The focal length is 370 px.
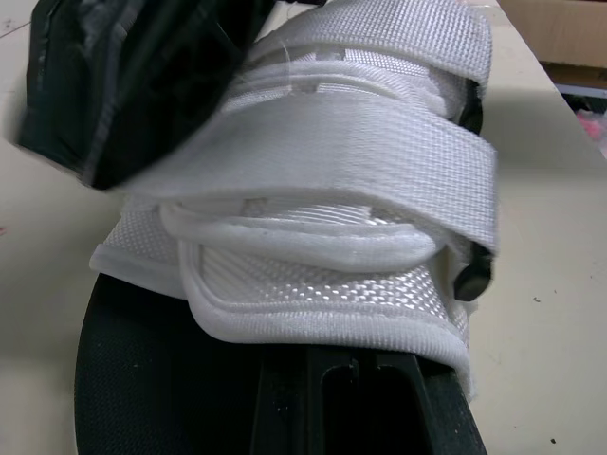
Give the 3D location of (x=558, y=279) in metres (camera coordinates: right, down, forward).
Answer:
(0.080, 0.016, 0.116)

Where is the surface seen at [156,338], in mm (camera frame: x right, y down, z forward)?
(-35, 27, 89)

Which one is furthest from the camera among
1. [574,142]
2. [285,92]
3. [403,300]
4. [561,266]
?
[574,142]

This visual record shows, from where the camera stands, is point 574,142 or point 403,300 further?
point 574,142

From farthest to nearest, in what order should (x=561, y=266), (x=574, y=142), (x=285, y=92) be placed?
(x=574, y=142), (x=561, y=266), (x=285, y=92)

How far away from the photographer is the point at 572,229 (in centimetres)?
13.2

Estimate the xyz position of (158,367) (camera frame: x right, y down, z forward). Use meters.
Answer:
(-0.033, 0.032, 0.085)

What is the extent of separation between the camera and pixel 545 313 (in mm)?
107

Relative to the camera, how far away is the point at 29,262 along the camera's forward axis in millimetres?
119

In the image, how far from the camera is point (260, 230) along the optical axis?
0.067 metres

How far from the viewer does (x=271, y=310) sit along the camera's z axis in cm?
6.1

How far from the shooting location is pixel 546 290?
11.3 centimetres

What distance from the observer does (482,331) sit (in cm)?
10.2

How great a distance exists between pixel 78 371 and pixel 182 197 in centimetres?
4.9

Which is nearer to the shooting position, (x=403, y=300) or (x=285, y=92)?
(x=403, y=300)

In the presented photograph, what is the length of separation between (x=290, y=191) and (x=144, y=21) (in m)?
0.037

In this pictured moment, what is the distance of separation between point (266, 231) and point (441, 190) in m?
0.033

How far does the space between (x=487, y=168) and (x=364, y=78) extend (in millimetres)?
33

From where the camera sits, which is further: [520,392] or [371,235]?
[520,392]

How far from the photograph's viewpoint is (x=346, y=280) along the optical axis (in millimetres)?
62

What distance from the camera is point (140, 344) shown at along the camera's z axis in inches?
3.47

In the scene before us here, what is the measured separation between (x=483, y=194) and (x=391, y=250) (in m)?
0.026
